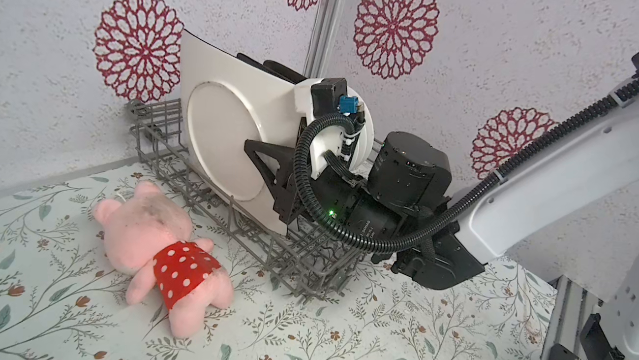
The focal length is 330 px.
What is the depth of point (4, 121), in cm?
48.7
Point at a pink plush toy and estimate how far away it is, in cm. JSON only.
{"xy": [148, 228], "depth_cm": 40.8}
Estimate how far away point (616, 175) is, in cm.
27.0
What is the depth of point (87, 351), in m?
0.364
